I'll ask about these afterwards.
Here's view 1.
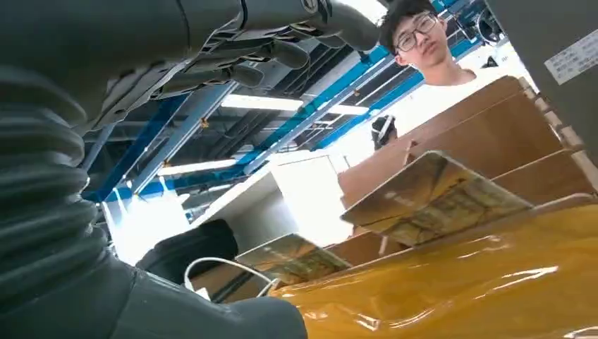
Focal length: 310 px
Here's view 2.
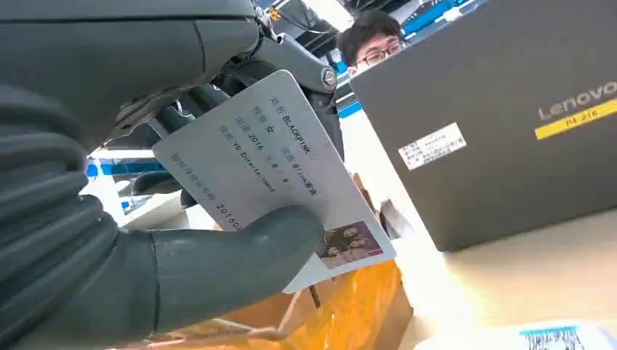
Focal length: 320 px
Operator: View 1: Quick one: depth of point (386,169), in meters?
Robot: Somewhere near 0.297 m.
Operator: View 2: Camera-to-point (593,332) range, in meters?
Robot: I'd estimate 0.136 m.
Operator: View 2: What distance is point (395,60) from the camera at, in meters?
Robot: 0.338 m, roughly.
